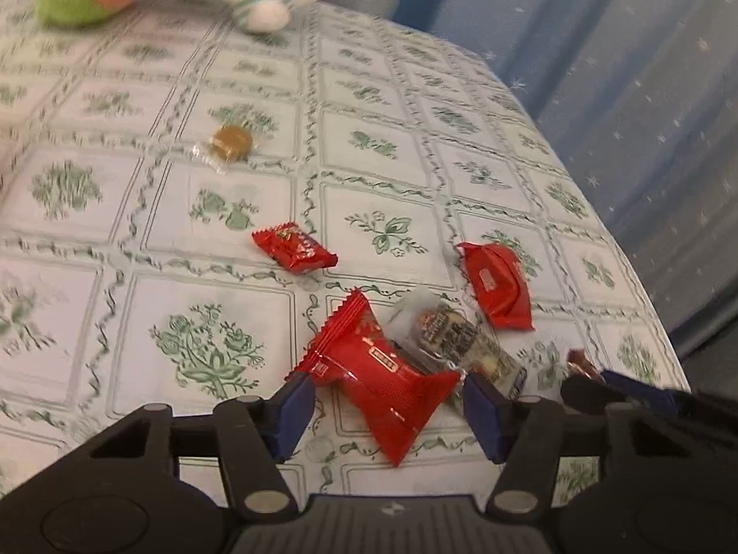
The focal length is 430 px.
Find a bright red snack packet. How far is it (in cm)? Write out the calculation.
Location: (493, 267)
Endpoints: (484, 245), (517, 329)
Size in pixels = sqrt((517 - 484)^2 + (329 - 245)^2) = 90 px
True size ≈ 5.6 cm
Distance from the camera = focal length * true size / size in pixels = 430 * 5.6 / 90 = 26.8 cm
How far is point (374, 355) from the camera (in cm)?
17.5
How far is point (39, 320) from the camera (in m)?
0.145
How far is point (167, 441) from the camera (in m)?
0.075
